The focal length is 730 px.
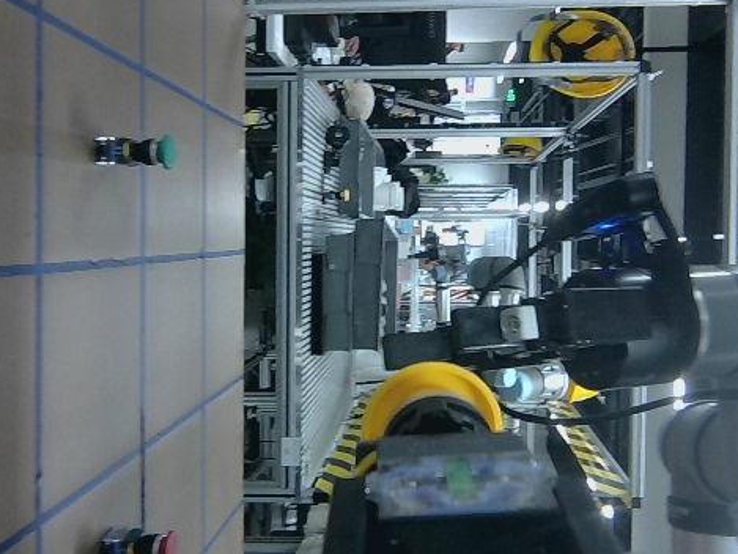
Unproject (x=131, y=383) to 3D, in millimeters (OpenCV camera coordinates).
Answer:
(-292, 130, 916)

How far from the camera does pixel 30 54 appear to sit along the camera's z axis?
2.244 feet

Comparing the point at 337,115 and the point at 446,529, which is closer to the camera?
the point at 446,529

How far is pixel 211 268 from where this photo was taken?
1219 mm

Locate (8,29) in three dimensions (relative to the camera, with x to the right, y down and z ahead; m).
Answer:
(-0.315, -0.217, 0.646)

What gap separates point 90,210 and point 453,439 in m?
0.73

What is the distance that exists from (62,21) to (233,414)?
2.700 feet

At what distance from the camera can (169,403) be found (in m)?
1.04

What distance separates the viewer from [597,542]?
117 mm

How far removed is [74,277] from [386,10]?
834 mm

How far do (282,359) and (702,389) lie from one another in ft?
4.99

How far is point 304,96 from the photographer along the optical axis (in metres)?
1.95

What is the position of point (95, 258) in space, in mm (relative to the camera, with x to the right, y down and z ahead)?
(-300, -20, 815)

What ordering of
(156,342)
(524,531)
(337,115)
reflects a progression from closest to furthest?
(524,531) → (156,342) → (337,115)

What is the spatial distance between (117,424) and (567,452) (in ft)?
2.58

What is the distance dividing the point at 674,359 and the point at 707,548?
220 millimetres

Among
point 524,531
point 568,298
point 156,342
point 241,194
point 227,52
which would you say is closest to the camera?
point 524,531

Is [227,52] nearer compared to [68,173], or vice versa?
[68,173]

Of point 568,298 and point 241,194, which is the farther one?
point 241,194

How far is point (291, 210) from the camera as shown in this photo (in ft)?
6.33

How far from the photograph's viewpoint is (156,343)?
3.258 ft

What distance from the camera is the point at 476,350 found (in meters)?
0.38

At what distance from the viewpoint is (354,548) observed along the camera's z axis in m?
0.12
